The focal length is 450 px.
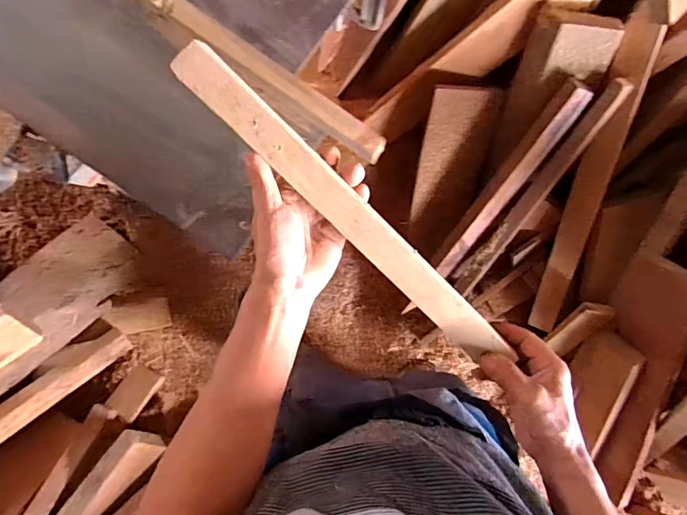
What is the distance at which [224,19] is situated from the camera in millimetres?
681

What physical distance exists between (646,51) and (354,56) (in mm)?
613

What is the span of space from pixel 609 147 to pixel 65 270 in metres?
1.259

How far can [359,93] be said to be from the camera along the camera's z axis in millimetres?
1133

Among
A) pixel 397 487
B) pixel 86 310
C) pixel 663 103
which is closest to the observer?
pixel 397 487

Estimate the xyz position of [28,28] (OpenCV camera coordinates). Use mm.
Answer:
(-421, -310, 652)

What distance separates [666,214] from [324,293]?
893mm

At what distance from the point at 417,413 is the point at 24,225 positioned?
45.99 inches

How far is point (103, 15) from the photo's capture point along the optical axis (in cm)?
68.5

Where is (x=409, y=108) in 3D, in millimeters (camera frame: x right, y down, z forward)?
(163, -363, 1089)

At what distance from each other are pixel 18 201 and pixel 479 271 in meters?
1.205

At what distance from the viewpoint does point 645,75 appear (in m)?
0.799

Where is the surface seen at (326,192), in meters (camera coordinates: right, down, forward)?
(-0.015, -0.062, 0.431)

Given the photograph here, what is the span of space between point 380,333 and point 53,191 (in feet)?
3.183

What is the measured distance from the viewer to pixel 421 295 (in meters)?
0.450

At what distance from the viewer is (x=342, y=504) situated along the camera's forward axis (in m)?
0.322

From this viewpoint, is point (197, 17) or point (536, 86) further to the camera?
point (536, 86)

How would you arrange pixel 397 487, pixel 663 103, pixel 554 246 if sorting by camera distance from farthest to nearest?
pixel 554 246
pixel 663 103
pixel 397 487

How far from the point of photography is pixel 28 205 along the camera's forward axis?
4.120 feet

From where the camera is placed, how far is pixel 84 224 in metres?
1.220

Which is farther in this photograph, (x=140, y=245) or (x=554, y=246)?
(x=140, y=245)

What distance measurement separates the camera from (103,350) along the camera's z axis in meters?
1.160

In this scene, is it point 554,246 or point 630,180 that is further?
point 630,180
